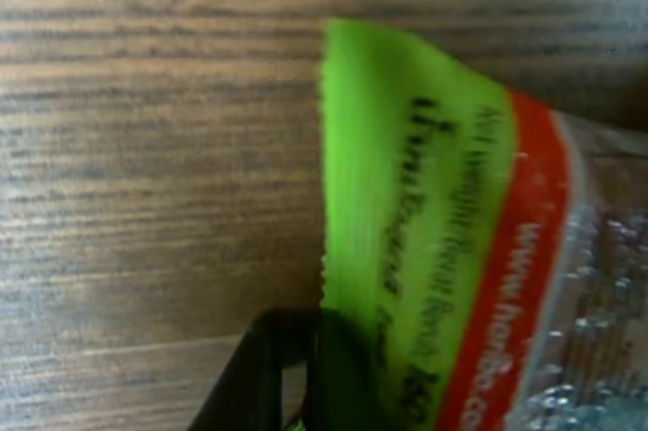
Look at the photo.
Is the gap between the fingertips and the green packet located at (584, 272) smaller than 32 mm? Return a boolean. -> False
